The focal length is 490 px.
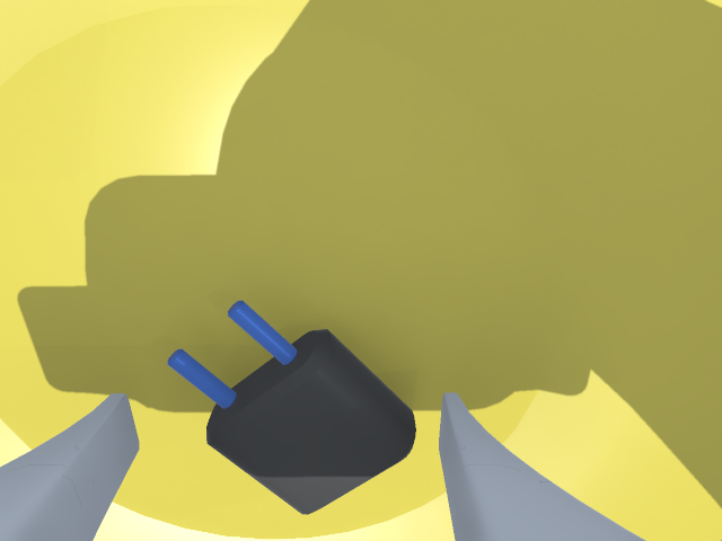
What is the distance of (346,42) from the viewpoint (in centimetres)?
8.7

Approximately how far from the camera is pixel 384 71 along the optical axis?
0.293 feet

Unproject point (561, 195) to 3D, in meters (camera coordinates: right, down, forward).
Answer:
(0.040, -0.015, 0.099)

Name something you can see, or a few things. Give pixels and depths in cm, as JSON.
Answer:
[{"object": "plate", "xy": [377, 225], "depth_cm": 10.3}, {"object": "charger", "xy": [304, 416], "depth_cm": 10.4}]

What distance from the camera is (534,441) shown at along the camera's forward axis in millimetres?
128

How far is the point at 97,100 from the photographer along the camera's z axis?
91 millimetres

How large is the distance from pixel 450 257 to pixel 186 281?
0.06 meters

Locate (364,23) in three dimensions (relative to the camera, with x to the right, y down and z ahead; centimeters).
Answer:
(0.1, -4.3, 8.5)

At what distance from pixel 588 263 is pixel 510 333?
0.02 meters

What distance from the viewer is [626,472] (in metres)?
0.12

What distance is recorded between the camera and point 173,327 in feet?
0.37

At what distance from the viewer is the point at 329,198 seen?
0.328 ft

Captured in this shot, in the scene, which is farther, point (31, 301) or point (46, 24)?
point (31, 301)

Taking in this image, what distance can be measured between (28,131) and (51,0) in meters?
0.03

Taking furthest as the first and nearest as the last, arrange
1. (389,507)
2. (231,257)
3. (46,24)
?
(389,507) > (231,257) > (46,24)

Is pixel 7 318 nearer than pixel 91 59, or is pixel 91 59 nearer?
pixel 91 59

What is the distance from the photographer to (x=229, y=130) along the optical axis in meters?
0.09

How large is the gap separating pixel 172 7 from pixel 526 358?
4.09 inches
